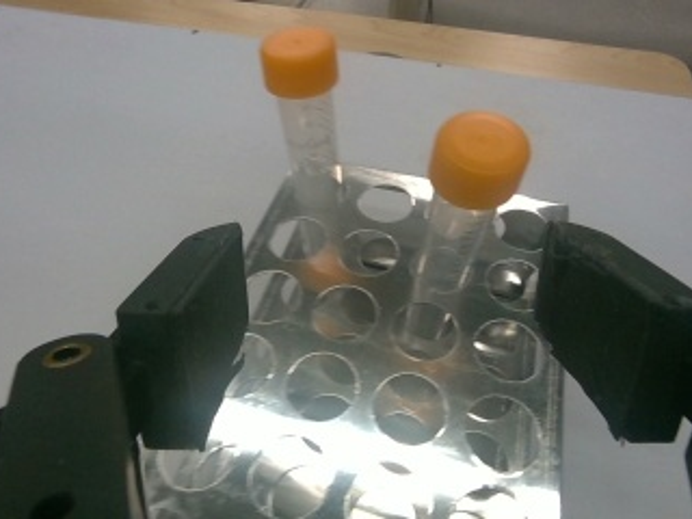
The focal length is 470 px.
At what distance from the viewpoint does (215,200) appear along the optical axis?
10.68 inches

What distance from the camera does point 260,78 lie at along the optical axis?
34.7 centimetres

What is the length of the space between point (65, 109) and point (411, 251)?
0.968 feet

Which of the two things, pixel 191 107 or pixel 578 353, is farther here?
pixel 191 107

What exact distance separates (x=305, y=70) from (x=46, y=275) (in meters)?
0.192

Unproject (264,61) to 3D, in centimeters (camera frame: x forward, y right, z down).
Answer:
(12.8, -2.2, -5.4)

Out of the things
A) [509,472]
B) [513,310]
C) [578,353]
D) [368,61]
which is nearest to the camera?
[578,353]

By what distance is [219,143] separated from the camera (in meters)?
0.303

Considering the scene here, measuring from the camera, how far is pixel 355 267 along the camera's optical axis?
149mm

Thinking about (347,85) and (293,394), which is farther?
(347,85)

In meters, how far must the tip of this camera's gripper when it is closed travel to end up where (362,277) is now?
0.034

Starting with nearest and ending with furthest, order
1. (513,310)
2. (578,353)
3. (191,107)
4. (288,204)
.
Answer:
(578,353)
(513,310)
(288,204)
(191,107)

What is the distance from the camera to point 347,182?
0.171m

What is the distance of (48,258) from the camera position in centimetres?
24.8

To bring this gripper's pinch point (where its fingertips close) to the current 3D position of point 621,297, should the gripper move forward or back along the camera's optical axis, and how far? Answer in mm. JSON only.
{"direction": "back", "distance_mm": 41}

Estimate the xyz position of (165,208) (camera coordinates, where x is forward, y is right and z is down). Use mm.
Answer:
(268, -102, -29)

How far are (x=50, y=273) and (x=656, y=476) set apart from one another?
0.289 meters

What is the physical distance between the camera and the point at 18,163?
0.294 m

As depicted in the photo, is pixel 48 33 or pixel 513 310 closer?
pixel 513 310

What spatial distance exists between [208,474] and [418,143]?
0.781 ft

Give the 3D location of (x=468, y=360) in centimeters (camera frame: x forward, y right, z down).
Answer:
(12.9, 3.4, 2.8)

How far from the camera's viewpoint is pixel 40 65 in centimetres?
36.2

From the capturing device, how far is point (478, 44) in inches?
16.26

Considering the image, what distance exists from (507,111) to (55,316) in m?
0.296

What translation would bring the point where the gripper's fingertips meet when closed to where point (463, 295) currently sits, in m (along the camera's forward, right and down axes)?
(0.029, 0.024, 0.004)

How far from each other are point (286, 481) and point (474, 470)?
4.5cm

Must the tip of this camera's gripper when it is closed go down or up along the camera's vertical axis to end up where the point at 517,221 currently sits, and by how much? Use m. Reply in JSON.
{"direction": "up", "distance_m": 0.019}
